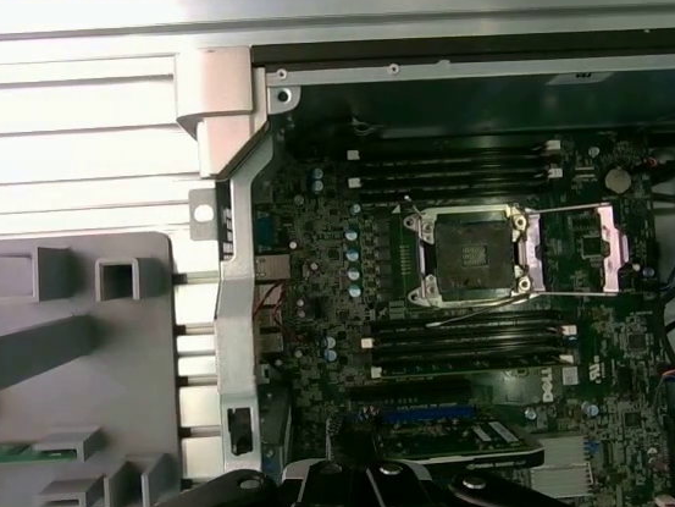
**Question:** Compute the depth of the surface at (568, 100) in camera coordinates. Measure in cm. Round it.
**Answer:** It's 28 cm away.

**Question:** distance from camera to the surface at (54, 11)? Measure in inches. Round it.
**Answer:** It's roughly 15 in from the lens.

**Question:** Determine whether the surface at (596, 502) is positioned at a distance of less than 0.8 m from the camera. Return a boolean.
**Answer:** True

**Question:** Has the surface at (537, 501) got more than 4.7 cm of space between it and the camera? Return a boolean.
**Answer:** True

